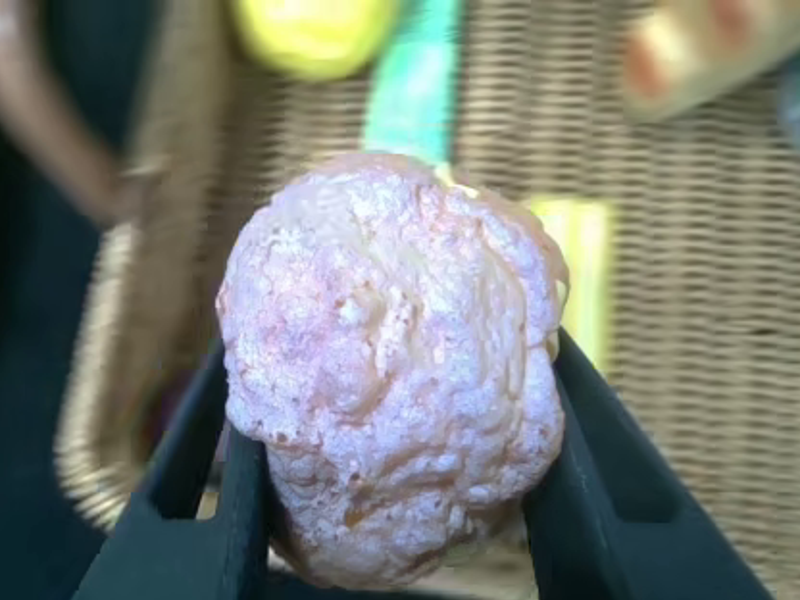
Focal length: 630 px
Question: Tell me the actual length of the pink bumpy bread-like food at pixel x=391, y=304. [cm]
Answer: 6.4

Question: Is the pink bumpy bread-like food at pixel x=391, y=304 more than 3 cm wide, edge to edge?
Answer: Yep.

